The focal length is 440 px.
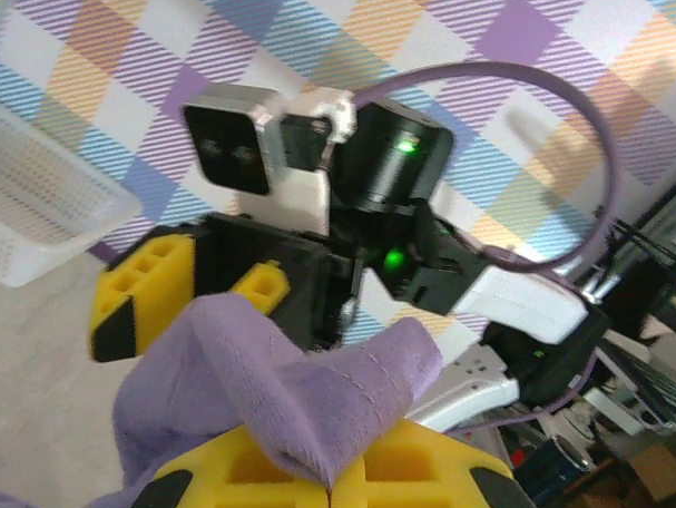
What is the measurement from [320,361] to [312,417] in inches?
0.41

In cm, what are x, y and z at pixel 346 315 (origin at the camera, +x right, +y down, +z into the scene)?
(0.4, 3.0, 21.2)

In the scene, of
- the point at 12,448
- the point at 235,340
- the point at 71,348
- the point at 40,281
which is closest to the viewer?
the point at 235,340

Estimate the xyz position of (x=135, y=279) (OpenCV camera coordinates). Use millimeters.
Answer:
(-85, 10, 180)

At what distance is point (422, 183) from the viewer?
28.1 centimetres

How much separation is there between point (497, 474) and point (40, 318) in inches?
24.92

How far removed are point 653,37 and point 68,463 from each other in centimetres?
91.2

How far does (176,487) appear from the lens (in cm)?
5.9

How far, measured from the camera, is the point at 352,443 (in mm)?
66

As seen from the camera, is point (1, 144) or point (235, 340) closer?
point (235, 340)

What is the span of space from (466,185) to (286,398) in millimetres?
696

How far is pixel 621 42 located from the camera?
63.6 centimetres

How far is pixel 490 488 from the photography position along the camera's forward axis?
59 millimetres

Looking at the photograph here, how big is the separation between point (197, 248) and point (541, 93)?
64.4 centimetres

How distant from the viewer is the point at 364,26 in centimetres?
63.9

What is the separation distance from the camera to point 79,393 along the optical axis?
497mm

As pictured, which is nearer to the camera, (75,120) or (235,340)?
(235,340)

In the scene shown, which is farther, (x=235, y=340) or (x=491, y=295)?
(x=491, y=295)

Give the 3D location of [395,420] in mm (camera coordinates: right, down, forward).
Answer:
(10, 28, 72)

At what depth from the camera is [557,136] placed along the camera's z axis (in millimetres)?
687

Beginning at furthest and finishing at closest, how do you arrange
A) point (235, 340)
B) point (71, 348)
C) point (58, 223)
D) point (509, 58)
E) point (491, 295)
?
point (58, 223), point (509, 58), point (71, 348), point (491, 295), point (235, 340)

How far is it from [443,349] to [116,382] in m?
0.542

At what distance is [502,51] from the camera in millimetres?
645
